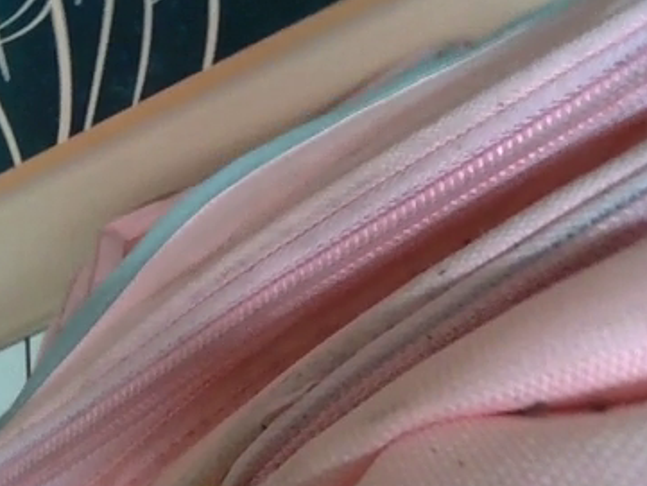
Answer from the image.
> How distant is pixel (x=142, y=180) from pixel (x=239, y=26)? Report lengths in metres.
about 0.116 metres
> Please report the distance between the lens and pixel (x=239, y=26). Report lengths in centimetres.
about 39.6 centimetres
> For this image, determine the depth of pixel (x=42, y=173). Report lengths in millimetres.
about 421 millimetres
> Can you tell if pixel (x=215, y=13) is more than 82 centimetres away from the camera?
nope
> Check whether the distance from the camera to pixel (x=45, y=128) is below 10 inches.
nope
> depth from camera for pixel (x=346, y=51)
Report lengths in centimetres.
about 42.8 centimetres
